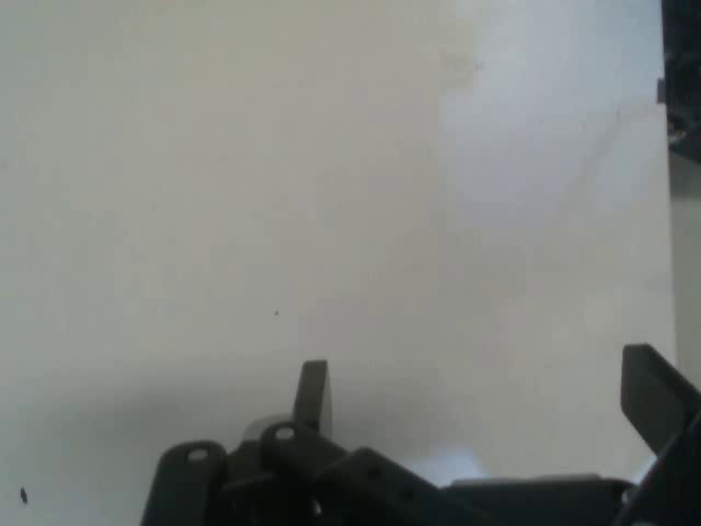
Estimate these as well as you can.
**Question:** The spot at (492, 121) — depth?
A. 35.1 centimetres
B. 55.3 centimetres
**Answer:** A

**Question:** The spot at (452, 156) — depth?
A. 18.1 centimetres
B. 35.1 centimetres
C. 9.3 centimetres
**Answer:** B

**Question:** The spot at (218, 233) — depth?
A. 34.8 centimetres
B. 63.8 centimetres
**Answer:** A

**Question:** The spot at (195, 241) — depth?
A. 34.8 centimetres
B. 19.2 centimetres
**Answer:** A

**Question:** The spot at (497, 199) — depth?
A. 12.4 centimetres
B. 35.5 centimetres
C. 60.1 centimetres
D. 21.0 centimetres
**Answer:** B

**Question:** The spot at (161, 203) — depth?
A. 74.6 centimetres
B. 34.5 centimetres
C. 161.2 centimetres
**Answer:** B

